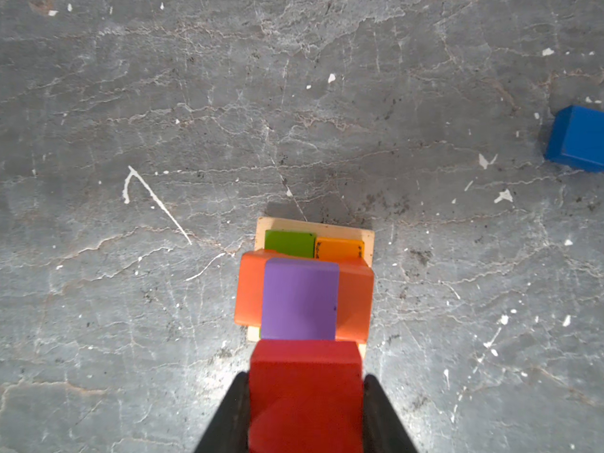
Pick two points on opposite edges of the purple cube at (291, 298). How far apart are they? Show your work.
Real size ~ 2.9 cm
Opposite edges: (262, 297), (337, 301)
Size in pixels = sqrt((337 - 262)**2 + (301 - 297)**2) = 75 px
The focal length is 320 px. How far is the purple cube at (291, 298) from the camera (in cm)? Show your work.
Distance = focal length * real size / size in pixels = 320 * 2.9 / 75 = 12.4 cm
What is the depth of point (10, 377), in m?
0.236
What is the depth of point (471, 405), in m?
0.202
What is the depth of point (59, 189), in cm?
23.5
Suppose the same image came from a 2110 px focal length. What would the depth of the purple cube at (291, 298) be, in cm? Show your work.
Distance = focal length * real size / size in pixels = 2110 * 2.9 / 75 = 81.6 cm
